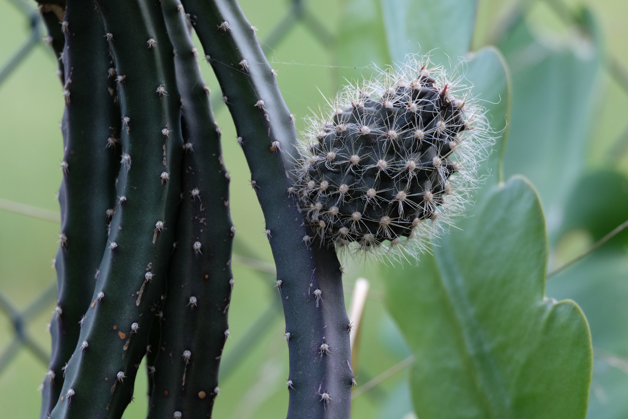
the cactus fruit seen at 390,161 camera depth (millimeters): 180
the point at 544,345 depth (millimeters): 236
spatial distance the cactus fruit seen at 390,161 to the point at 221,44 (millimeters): 61
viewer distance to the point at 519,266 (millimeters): 249
